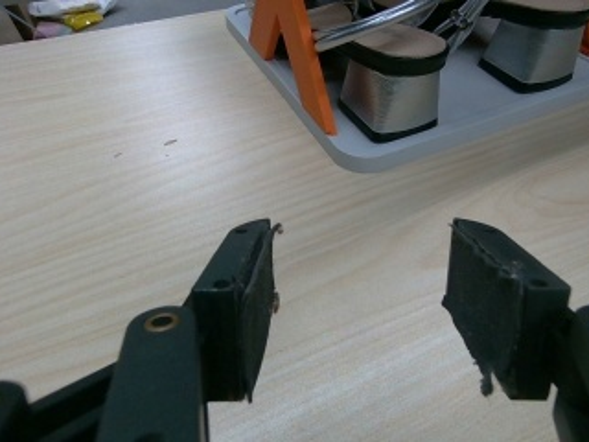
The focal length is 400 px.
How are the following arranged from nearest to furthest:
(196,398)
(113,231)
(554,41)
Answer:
(196,398) < (113,231) < (554,41)

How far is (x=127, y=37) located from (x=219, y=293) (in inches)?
15.04

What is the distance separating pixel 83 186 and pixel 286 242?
12.8cm

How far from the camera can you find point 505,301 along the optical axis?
73 millimetres

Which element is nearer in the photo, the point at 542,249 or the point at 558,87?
the point at 542,249

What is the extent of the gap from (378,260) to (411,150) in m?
0.08

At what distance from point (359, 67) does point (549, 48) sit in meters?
0.13

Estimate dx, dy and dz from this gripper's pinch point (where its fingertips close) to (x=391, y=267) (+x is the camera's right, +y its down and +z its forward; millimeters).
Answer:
(28, 16, 81)

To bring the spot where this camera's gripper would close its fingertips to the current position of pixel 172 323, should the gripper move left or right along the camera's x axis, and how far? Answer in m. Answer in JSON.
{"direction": "left", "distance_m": 0.041}

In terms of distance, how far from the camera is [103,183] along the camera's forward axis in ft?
0.81

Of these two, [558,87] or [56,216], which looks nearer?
[56,216]

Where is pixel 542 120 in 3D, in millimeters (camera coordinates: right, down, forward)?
(176, -71, 268)

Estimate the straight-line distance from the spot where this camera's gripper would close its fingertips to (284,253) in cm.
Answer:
9.5

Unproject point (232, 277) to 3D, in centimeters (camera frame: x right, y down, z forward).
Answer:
(-1.2, 1.1, 7.8)

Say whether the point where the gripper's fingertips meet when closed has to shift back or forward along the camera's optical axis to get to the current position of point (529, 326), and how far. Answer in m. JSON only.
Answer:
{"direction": "back", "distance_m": 0.044}

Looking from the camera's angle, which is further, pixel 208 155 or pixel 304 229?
pixel 208 155

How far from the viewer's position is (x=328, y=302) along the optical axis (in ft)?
0.60

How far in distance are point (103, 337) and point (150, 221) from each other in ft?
0.22

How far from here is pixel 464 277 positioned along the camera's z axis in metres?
0.09

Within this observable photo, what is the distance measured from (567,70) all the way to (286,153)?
0.21m

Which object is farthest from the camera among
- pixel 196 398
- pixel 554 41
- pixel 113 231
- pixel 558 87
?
pixel 558 87

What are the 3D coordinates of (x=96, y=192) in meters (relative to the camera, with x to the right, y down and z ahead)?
(-0.113, -0.016, 0.240)

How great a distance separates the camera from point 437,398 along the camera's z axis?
0.498 feet

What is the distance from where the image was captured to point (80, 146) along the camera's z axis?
10.65 inches

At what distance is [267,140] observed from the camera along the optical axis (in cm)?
26.6

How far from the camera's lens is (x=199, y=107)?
0.29 meters

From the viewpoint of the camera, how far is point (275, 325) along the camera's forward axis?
177 mm
